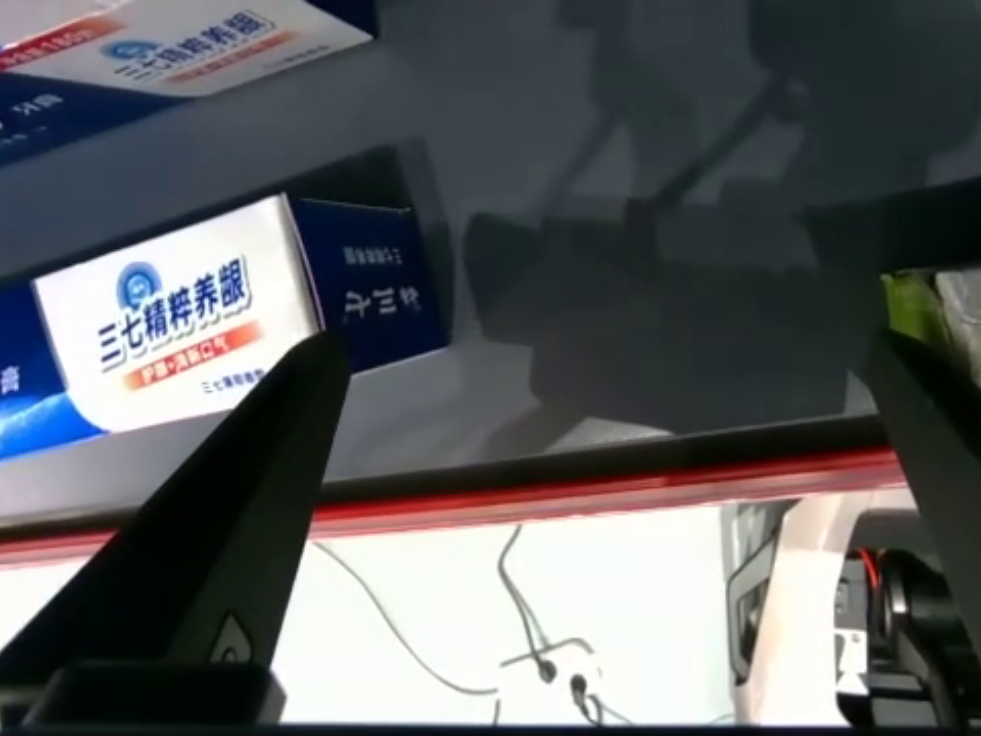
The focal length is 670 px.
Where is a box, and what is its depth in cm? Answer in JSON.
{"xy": [119, 346], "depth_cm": 14.6}
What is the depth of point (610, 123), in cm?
17.1
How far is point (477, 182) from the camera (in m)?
0.183
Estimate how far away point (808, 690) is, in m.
0.843
